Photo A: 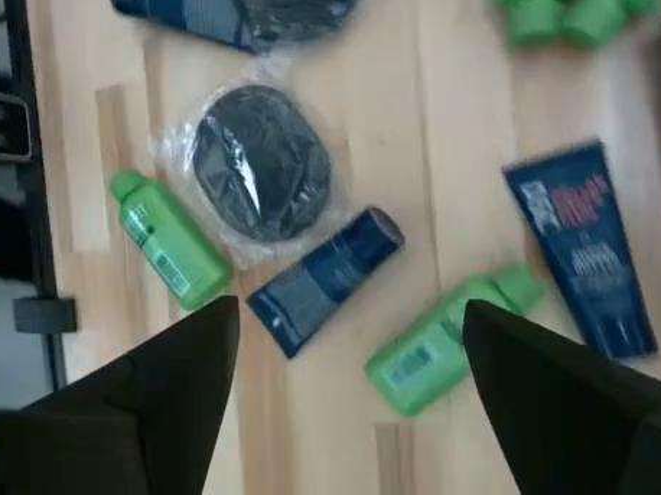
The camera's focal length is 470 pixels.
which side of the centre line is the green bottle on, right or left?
right
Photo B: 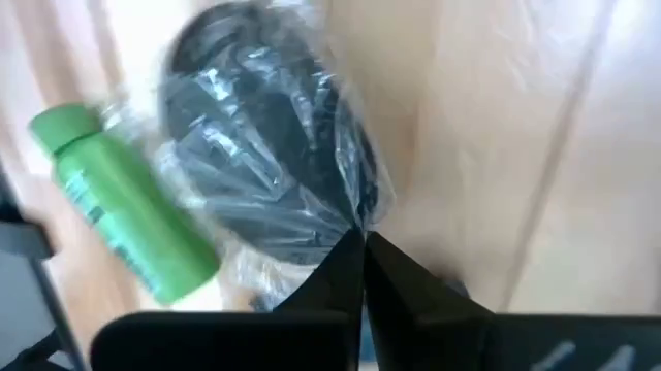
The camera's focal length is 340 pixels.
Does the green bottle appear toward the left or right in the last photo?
left
